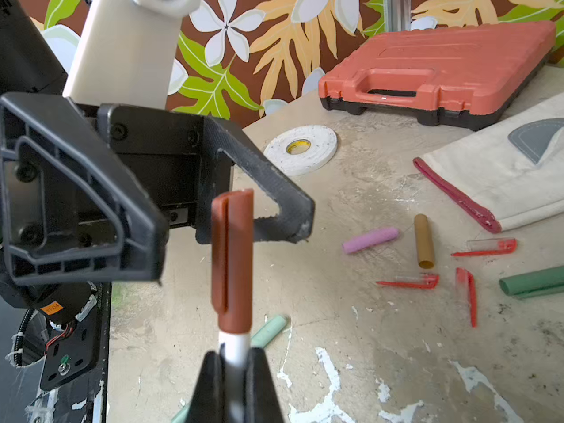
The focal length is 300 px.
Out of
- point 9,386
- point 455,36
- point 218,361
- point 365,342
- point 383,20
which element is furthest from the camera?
point 383,20

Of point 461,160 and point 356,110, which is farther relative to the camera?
point 356,110

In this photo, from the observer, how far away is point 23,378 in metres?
0.329

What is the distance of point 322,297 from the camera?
12.80 inches

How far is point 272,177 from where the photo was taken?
0.423 ft

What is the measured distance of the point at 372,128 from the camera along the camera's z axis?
0.505 metres

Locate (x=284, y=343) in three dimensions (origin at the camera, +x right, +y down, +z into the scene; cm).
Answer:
(0.0, 12.0, 30.0)

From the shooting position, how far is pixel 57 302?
1.103ft

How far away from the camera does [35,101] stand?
8.6 cm

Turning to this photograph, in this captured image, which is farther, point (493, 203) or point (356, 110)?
point (356, 110)

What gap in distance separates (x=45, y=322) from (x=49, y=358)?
5.7 cm

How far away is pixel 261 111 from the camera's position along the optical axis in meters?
0.690

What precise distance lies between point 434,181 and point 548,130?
0.411 ft

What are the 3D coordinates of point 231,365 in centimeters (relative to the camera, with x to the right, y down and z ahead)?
(-1.5, 4.1, 8.6)

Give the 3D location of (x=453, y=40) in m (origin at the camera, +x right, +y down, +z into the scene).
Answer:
(0.255, -0.245, 0.505)

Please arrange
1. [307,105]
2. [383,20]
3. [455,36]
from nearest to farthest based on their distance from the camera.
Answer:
[455,36] < [307,105] < [383,20]

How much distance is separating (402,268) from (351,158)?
7.43 inches

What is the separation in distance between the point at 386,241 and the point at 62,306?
1.309ft

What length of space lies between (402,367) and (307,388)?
3.09 inches

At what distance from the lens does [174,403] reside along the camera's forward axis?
0.282 meters

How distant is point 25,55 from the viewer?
0.141 meters

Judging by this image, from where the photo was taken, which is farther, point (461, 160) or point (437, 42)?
point (437, 42)

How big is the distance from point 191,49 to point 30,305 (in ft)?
1.588
